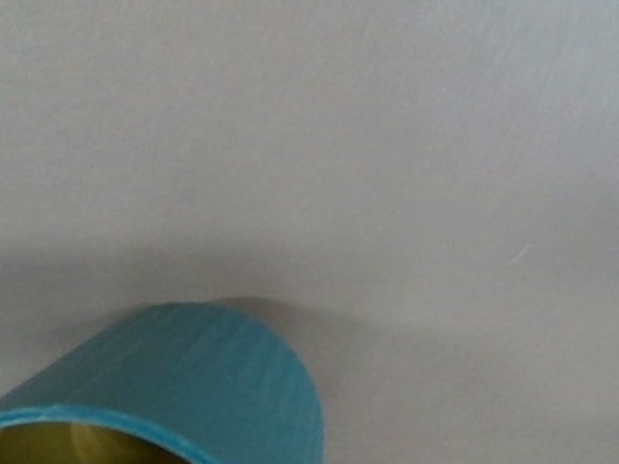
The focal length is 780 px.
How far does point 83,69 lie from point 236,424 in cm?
12.8

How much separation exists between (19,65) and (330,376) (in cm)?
12.7

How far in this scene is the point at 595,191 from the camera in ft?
0.733

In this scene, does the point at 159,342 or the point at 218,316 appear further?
the point at 218,316

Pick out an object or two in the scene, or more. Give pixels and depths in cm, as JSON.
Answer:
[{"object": "cup", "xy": [197, 406], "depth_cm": 13.9}]

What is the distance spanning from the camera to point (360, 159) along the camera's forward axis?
0.741ft

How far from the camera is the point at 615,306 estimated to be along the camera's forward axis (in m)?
0.227

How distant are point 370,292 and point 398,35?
7.4 cm

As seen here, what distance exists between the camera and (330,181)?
0.227 m

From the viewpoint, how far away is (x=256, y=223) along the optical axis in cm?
23.0

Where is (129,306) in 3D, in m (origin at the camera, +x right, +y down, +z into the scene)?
(-0.053, 0.022, 0.234)

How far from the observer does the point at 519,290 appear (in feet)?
0.748

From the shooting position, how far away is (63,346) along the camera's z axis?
9.31 inches

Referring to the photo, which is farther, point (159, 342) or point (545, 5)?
point (545, 5)

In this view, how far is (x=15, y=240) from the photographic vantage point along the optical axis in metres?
0.233

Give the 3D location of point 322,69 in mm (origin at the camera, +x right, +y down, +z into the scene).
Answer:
(4, -46, 223)

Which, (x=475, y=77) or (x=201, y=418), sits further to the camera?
(x=475, y=77)

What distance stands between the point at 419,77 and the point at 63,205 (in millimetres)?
110
